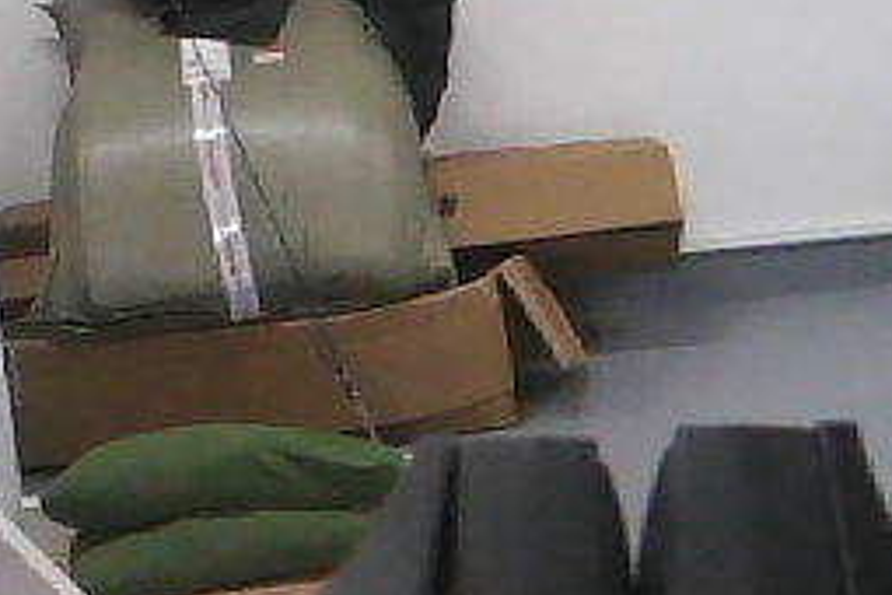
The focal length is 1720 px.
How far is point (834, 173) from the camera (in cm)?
338.9
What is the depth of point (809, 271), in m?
3.407
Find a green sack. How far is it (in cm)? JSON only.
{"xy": [145, 481], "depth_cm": 227.3}
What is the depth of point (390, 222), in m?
2.717
